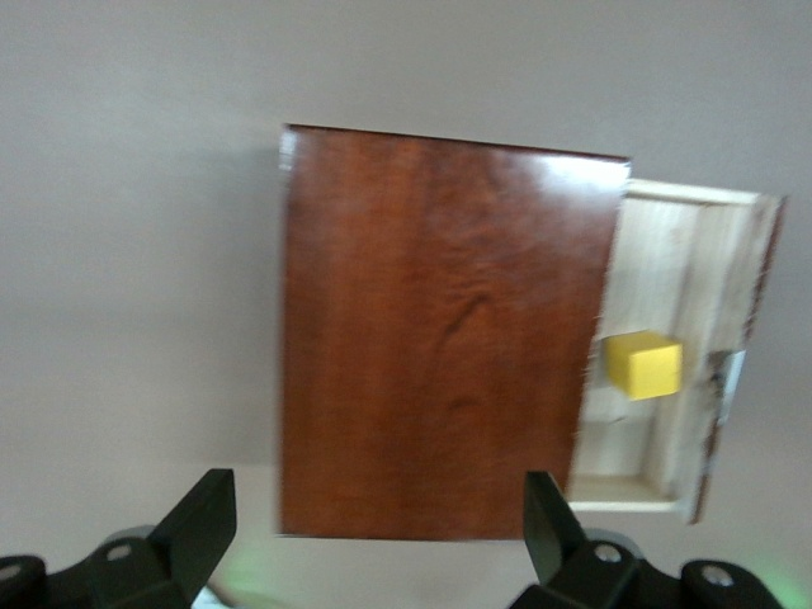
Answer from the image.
The yellow block is positioned to the gripper's right.
In the gripper's forward direction, the gap from the tips to the yellow block measures 29.5 centimeters.
